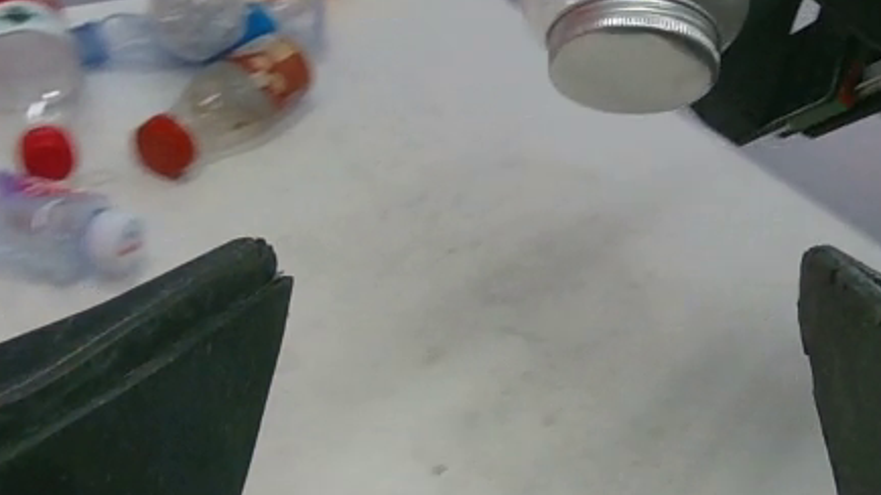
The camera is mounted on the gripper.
Which direction, right or left from the camera's perspective, does the red-labelled bottle at 244,92 travel if someone pushes it directly toward the red-capped bottle at 17,37?
Answer:
left
Would the left-right distance between the red cap at 167,149 and the red-capped bottle at 17,37 start shrinking if the red cap at 167,149 rolled toward the right of the picture?
Answer:
no
If you kept only the pixel columns with index above width / 2, would the red cap at 167,149 still be visible?
Answer:
no
If you index the photo as a matrix with rows counted from the top, does the red-capped bottle at 17,37 sit in an earlier row than the red cap at 167,149?
Answer:
yes
